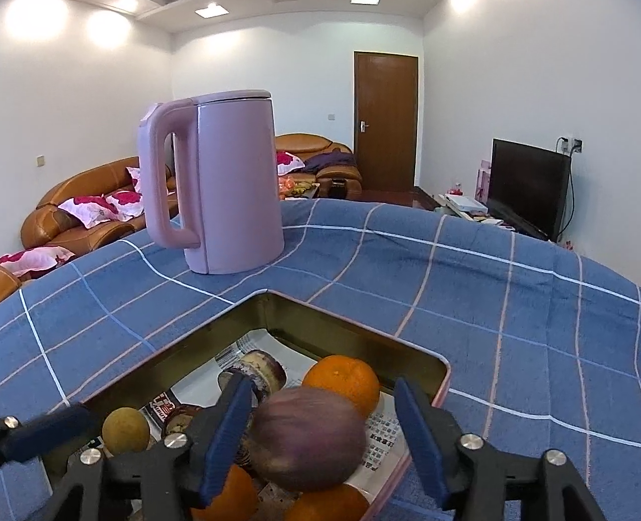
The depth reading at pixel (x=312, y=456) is 0.102 m.
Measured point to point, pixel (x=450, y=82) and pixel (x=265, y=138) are 3.311 m apart.
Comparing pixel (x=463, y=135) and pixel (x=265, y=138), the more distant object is pixel (x=463, y=135).
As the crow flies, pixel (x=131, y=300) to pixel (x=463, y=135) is 3.023 m.
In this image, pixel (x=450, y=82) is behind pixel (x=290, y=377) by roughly 2.486 m.
